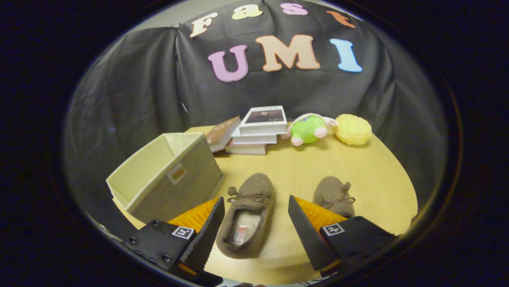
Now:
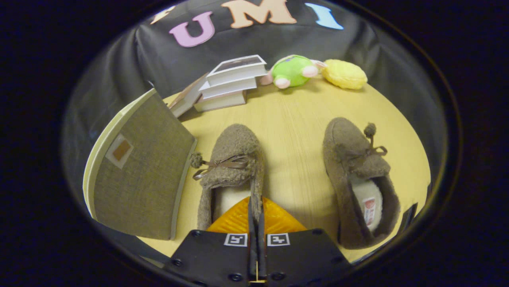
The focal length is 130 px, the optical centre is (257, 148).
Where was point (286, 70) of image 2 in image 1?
[301, 130]
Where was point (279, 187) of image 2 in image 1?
[278, 219]
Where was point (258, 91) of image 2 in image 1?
[277, 145]
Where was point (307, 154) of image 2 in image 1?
[303, 199]
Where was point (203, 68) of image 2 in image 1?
[234, 108]
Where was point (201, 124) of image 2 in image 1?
[229, 165]
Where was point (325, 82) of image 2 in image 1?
[334, 138]
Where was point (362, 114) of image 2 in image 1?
[358, 170]
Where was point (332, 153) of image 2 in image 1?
[315, 200]
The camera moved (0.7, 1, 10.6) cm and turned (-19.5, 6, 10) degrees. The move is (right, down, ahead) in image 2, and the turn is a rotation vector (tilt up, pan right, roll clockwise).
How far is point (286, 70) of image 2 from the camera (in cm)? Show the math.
Match in image 1: (301, 130)
Lens distortion: too large to triangulate
Estimated depth ≈ 31.2 cm
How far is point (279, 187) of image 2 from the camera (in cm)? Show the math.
Match in image 1: (278, 219)
Lens distortion: too large to triangulate
Estimated depth ≈ 19.8 cm
